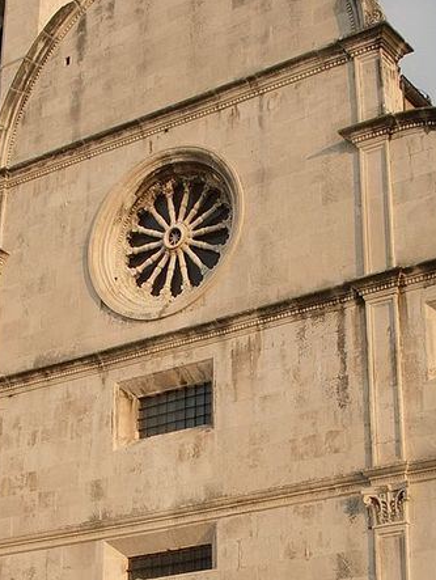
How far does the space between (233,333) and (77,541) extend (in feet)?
12.5

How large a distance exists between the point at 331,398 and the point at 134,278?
16.1ft

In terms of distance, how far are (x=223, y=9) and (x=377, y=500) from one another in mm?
8891

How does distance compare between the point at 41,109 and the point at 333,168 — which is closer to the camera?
the point at 333,168

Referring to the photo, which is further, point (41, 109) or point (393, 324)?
point (41, 109)

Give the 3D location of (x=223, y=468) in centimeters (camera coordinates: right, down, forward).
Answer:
(7, 244, 1781)

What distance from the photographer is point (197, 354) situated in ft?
61.9

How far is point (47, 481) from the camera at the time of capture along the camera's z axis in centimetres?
1966

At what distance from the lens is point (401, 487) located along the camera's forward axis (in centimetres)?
1600

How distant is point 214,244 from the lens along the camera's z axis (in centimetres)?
2009

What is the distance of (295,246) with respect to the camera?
18.5m

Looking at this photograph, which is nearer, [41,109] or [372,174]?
[372,174]

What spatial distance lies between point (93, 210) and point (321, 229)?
15.2 feet

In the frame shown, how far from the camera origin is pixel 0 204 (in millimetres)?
22829

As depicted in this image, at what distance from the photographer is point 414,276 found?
17.1m

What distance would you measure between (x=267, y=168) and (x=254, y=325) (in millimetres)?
2514

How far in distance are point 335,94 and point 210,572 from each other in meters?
7.05

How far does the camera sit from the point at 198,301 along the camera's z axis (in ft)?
63.2

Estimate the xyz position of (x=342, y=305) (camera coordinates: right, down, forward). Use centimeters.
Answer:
(166, 21, 1755)

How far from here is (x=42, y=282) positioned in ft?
70.3

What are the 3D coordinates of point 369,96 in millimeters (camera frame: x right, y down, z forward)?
(2139, -2716, 18707)
